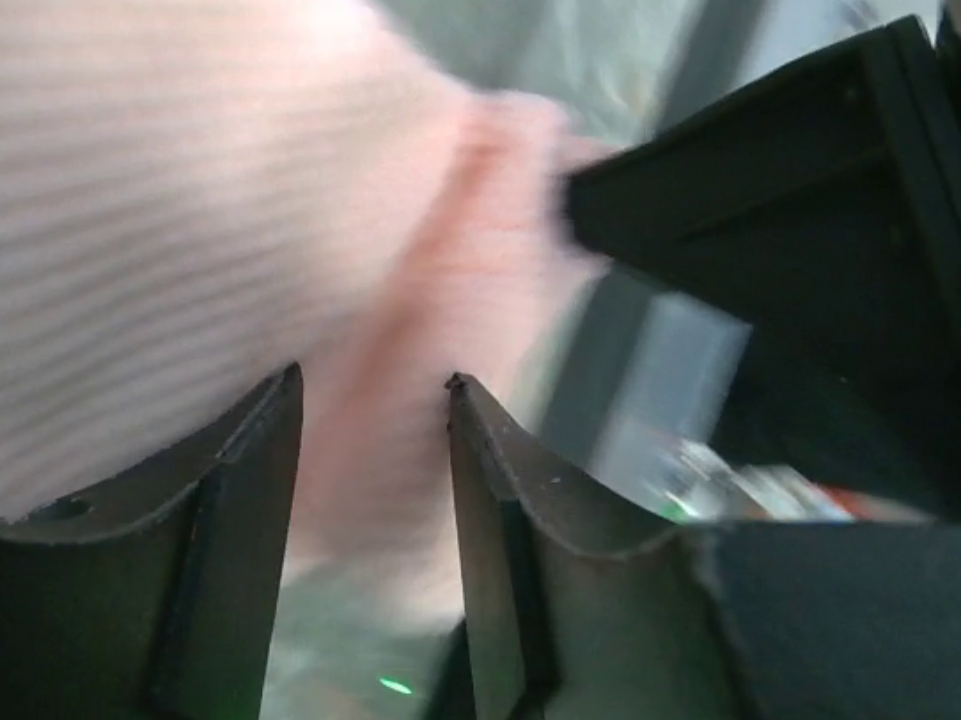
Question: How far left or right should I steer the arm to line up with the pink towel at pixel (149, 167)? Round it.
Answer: Left: 3 centimetres

